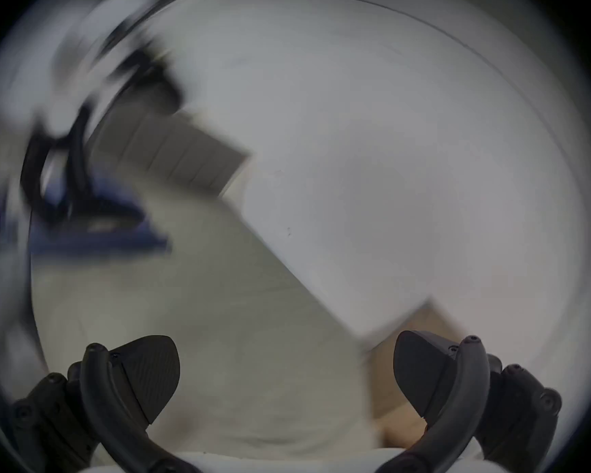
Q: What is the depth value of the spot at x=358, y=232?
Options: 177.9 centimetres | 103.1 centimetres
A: 103.1 centimetres
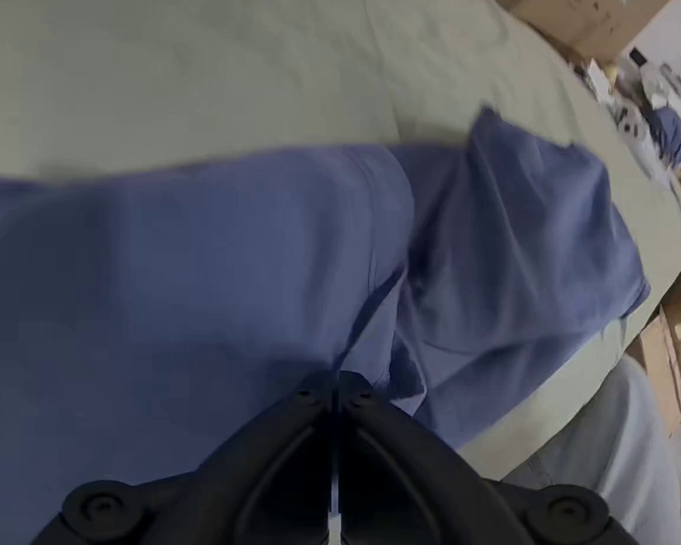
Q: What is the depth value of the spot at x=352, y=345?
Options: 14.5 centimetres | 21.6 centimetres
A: 14.5 centimetres
